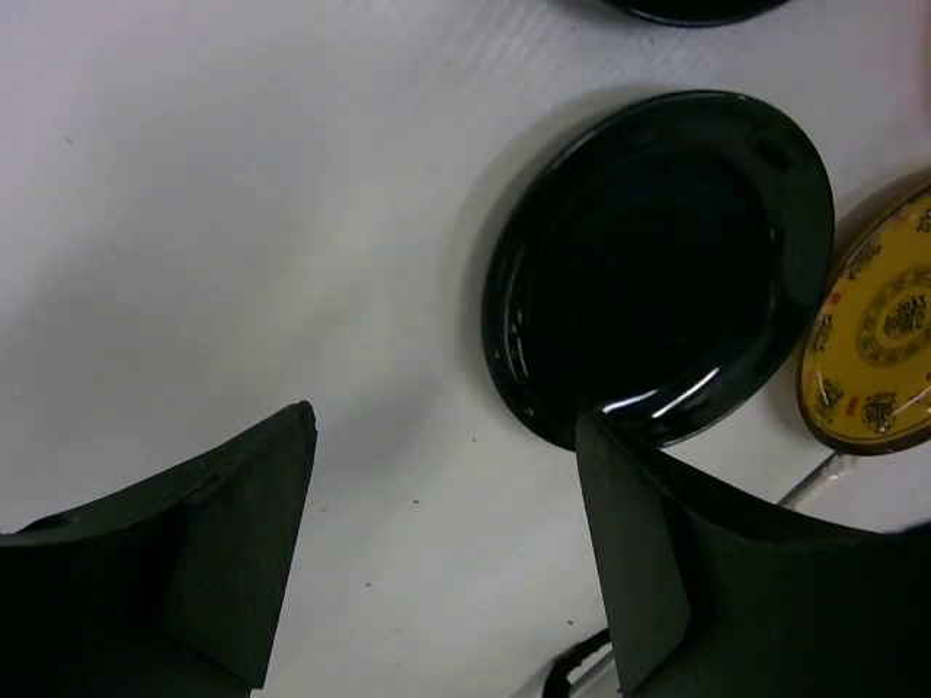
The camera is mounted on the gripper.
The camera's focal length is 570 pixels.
> Out of the yellow patterned plate at 864,377 and the black plate at 658,275, which one is the farther away?
yellow patterned plate
> 10 centimetres of clearance, enough for the black plate at 658,275? Return a boolean.
false
